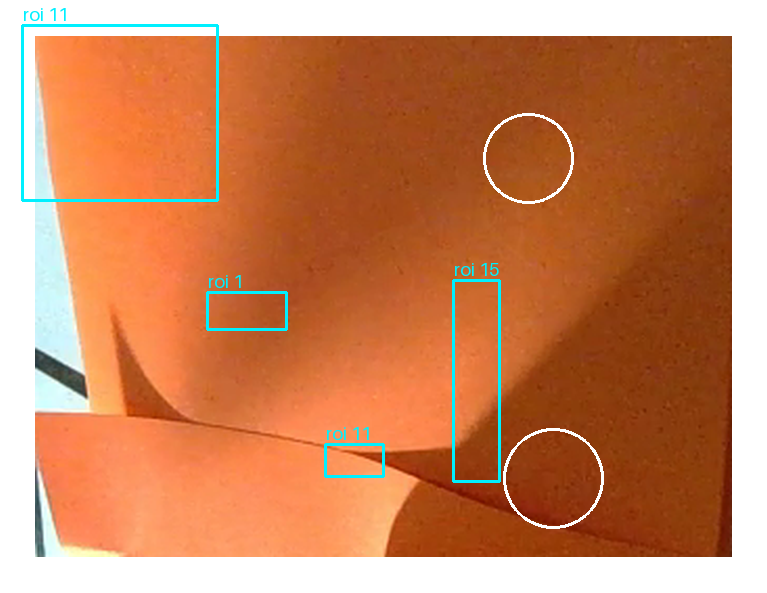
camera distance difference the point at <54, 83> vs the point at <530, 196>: 2 in.
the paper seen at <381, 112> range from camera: 3 in.
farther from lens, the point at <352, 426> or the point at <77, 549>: The point at <77, 549>.
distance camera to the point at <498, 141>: 3 in.
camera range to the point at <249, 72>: 4 in.
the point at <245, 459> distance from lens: 4 in.
